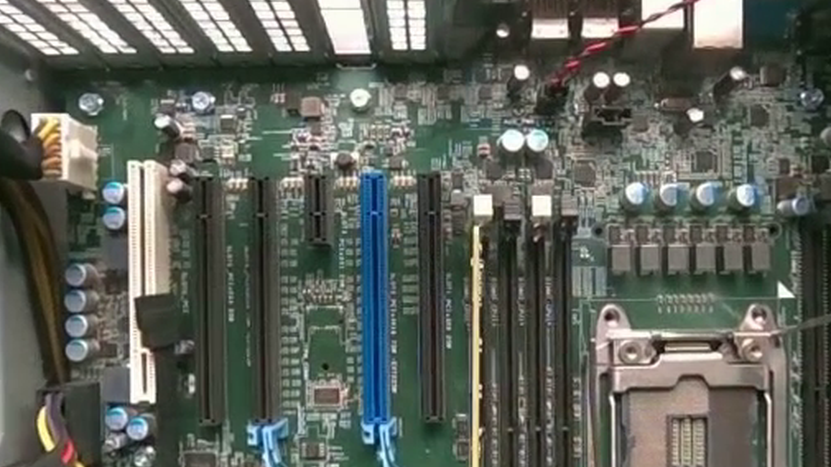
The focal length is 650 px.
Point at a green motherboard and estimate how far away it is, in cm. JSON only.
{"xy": [649, 209], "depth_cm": 24.1}
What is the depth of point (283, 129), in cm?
24.0
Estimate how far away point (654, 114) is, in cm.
24.2
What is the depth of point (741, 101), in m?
0.242
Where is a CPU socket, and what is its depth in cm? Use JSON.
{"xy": [690, 408], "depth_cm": 23.9}
